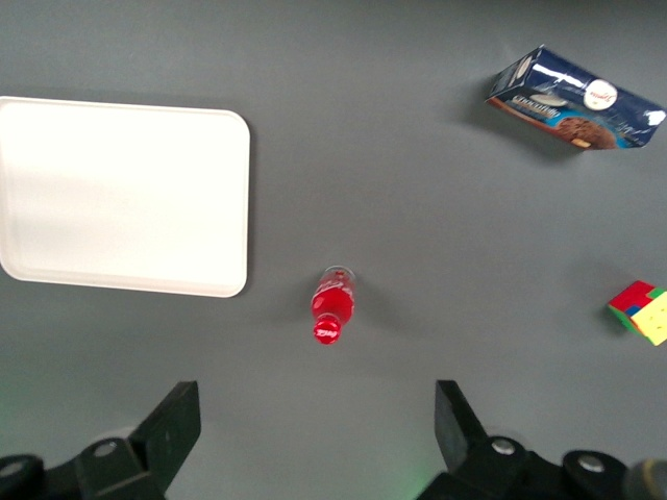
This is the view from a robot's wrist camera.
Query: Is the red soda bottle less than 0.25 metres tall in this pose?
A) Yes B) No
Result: A
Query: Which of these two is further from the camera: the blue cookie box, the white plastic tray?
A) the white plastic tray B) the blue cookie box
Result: A
